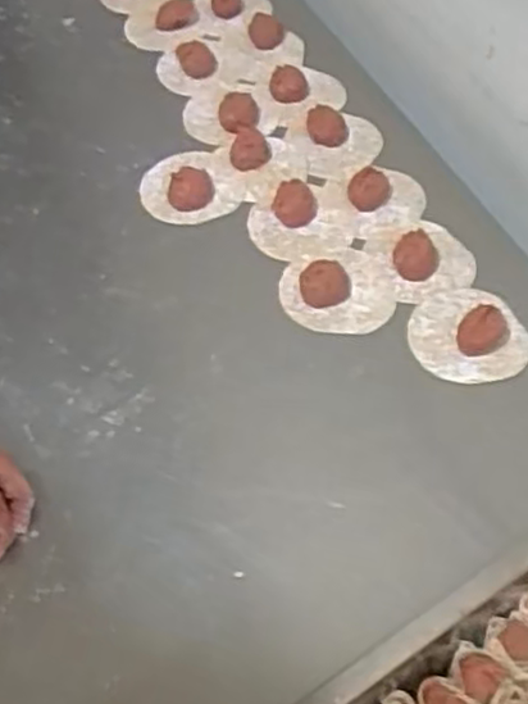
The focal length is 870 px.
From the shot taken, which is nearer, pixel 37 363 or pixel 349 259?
pixel 37 363

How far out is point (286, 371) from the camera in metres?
0.618

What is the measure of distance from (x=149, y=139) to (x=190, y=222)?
0.359ft

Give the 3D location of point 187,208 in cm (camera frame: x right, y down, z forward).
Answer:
(-6.2, -11.7, 70.7)

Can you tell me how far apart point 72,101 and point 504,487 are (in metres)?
0.524

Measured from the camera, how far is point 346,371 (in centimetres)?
61.9

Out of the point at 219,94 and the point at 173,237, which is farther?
the point at 219,94

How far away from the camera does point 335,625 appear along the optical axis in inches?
20.17

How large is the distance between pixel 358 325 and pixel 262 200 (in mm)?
144

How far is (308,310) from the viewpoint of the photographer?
64.9 centimetres

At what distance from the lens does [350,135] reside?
76.3 cm

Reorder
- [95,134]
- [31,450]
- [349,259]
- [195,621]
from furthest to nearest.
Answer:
1. [95,134]
2. [349,259]
3. [31,450]
4. [195,621]

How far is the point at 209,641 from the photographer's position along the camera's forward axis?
50.8 centimetres

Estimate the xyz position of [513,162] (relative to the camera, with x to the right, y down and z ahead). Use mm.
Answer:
(202, -154, 710)

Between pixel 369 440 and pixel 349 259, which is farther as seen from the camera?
pixel 349 259

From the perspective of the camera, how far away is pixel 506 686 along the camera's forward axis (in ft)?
1.524

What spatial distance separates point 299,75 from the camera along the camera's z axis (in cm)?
81.5

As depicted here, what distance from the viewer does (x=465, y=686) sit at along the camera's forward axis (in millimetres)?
462

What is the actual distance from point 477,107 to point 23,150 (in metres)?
0.395

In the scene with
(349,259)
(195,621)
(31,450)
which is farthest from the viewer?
(349,259)

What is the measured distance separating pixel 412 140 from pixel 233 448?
353mm

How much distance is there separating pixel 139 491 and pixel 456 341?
24.6 cm

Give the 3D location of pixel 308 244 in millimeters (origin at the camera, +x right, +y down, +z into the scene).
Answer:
(35, -85, 689)
